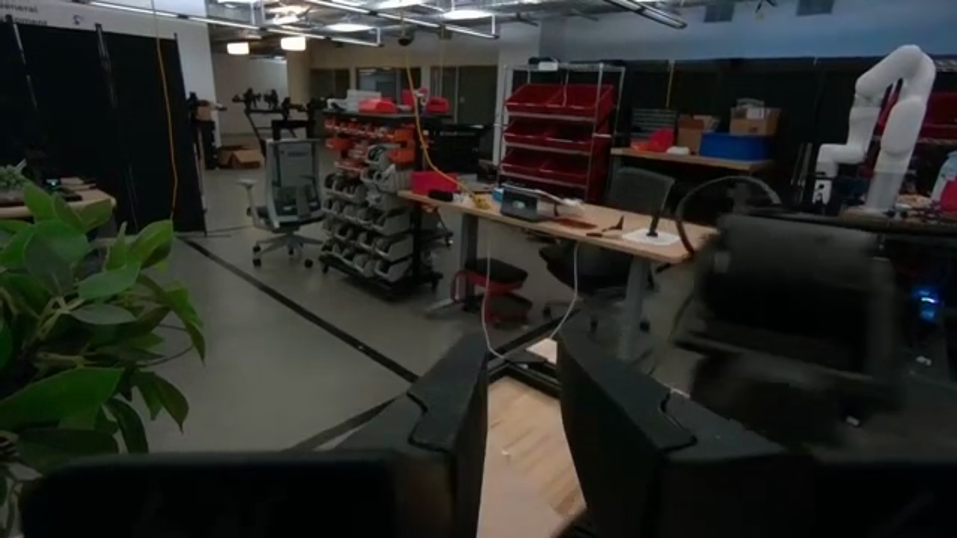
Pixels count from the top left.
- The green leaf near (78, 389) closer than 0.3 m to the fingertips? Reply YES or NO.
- YES
